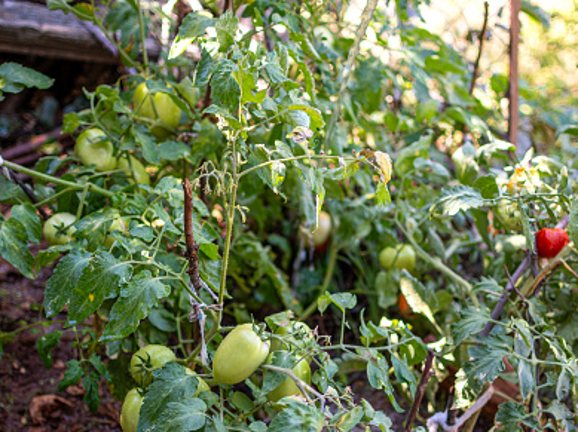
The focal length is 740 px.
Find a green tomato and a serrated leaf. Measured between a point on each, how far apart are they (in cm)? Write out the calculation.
Green tomato: pixel (239, 355), depth ≈ 73.6 cm
Serrated leaf: pixel (165, 394), depth ≈ 71.3 cm
Difference in the image plane ≈ 7.7 cm
Depth difference = 73.6 − 71.3 = 2.3 cm
Distance = √(difference in the image plane² + depth difference²) = √(7.7² + 2.3²) = 8.0 cm
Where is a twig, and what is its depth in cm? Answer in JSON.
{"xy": [413, 411], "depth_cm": 89.1}
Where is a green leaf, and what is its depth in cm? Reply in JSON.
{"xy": [97, 285], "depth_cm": 73.4}
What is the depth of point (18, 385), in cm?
116.1
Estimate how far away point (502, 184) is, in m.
1.02
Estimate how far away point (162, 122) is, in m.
1.04
